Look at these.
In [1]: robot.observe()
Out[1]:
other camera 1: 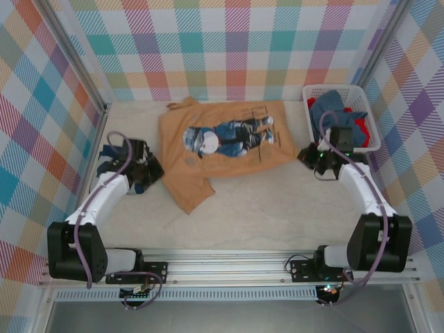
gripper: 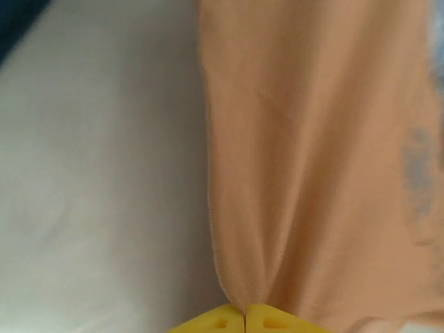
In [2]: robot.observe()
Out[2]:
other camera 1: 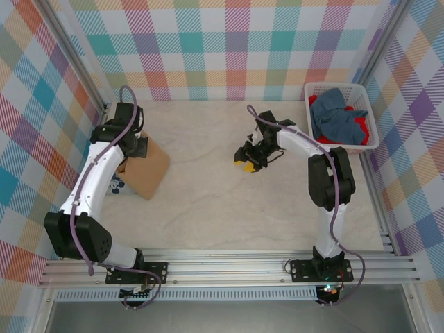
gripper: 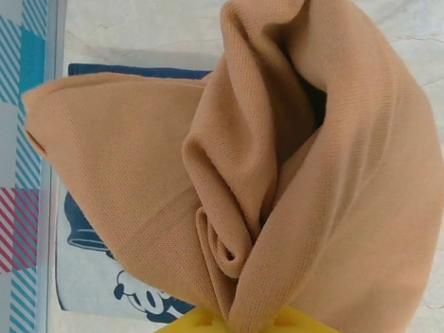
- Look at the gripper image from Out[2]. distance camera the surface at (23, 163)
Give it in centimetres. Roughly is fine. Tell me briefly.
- Around 41 cm.
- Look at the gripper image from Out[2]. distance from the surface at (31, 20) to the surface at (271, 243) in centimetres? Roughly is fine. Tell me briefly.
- Approximately 45 cm.
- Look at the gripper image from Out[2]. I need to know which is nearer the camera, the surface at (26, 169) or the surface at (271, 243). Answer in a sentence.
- The surface at (271, 243) is the nearer one.
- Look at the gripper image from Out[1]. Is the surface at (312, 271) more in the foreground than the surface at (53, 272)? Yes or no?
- No
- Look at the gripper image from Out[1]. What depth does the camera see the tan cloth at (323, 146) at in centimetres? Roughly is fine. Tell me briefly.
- 21 cm.
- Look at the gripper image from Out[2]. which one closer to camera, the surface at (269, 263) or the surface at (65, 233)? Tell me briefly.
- The surface at (269, 263), by the look of it.
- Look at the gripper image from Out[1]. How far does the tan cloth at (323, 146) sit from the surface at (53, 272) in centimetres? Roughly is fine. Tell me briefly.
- Roughly 15 cm.
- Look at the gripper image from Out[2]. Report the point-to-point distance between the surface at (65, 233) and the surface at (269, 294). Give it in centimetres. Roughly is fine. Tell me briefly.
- Close to 28 cm.
